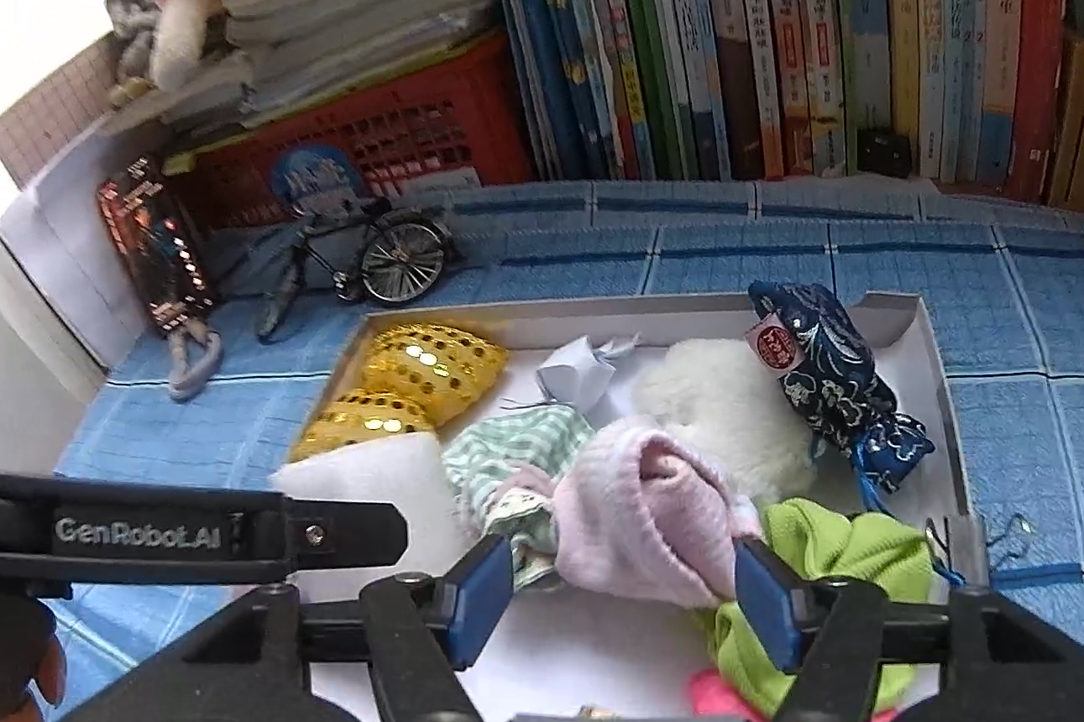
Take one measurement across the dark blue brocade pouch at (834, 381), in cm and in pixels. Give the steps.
Physical size: about 8.8 cm
Endpoints: (767, 281), (902, 480)
Size in pixels = sqrt((902 - 767)^2 + (480 - 281)^2) = 240 px
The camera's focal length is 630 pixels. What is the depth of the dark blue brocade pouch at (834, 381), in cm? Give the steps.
Depth = focal length * physical size / size in pixels = 630 * 8.8 / 240 = 23.1 cm
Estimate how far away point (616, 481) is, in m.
0.18
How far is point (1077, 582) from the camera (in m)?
0.20
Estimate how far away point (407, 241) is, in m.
0.42
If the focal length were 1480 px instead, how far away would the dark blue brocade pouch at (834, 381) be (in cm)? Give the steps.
Depth = focal length * physical size / size in pixels = 1480 * 8.8 / 240 = 54.3 cm
